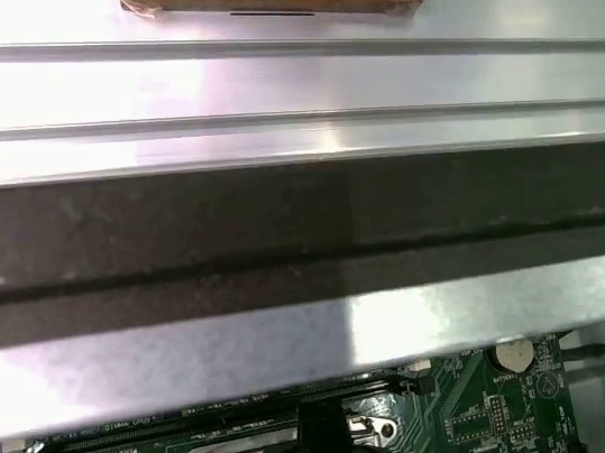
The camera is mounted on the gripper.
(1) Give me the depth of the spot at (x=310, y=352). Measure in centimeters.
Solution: 3.7 centimeters.
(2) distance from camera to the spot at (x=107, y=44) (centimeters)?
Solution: 21.1 centimeters.
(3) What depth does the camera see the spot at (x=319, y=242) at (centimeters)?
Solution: 3.7 centimeters.
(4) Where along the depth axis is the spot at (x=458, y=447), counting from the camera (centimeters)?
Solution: 19.2 centimeters.
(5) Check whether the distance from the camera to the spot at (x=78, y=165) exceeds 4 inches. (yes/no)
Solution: Yes.
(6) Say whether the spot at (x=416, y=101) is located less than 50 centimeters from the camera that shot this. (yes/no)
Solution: Yes.
